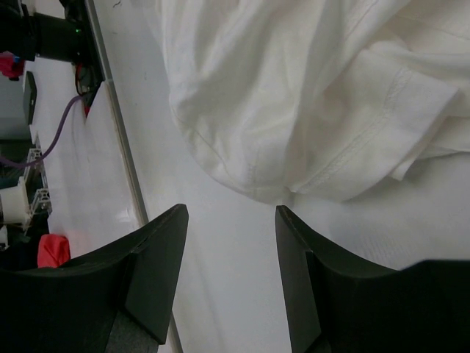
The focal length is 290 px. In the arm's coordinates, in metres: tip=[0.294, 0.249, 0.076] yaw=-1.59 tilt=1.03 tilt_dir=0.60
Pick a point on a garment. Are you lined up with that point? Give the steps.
Garment: pixel (309, 97)
Spot straight below the gripper: (299, 196)
Error right in the picture: about 0.031 m
Error up in the picture: about 0.057 m
Picture right, in the arm's axes = (cos(yaw), sin(yaw)) = (cos(-1.59), sin(-1.59)) = (-0.019, -1.000)
Picture up, in the arm's axes = (-sin(yaw), cos(yaw)) = (1.000, -0.019)
Move = error right * picture right + error up * picture up = 0.031 * (-0.019, -1.000) + 0.057 * (1.000, -0.019) = (0.056, -0.032) m
Goal = tip + move = (0.294, 0.249) + (0.056, -0.032) = (0.350, 0.217) m
Distance to move = sqrt(0.056^2 + (-0.032)^2) = 0.064 m
Lined up (within 0.02 m)? 0.064 >= 0.02, so no
